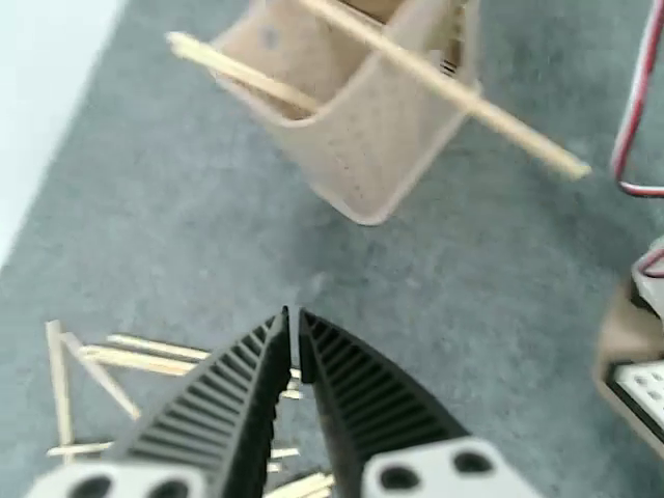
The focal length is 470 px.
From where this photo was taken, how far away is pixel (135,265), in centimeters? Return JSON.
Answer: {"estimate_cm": 41.2}
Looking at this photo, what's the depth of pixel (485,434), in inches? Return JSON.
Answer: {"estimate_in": 11.8}
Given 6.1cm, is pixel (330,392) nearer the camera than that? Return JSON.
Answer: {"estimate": false}
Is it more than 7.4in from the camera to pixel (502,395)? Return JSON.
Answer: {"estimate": true}
